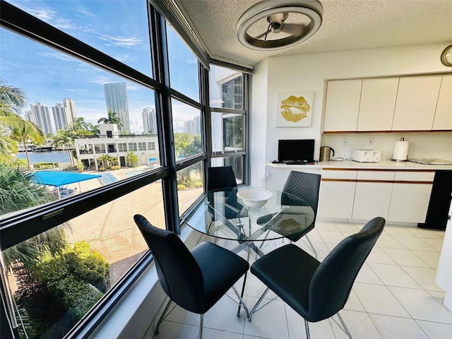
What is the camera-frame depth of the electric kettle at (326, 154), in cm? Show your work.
Edges: (319, 153), (334, 153)
Real size across the view ≈ 25.5 cm
Size in the image = 334 − 319 = 15 px
Focal length ≈ 180 px
Depth = focal length × real size ÷ size in the image = 180 × 25.5 ÷ 15 = 306.0 cm
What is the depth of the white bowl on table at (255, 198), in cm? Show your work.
Edges: (236, 195), (273, 195)
Real size across the view ≈ 35.9 cm
Size in the image = 273 − 236 = 37 px
Depth = focal length × real size ÷ size in the image = 180 × 35.9 ÷ 37 = 174.6 cm
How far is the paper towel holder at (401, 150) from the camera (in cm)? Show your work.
Edges: (400, 140), (400, 161)
Real size across the view ≈ 31.7 cm
Size in the image = 161 − 140 = 21 px
Depth = focal length × real size ÷ size in the image = 180 × 31.7 ÷ 21 = 271.7 cm
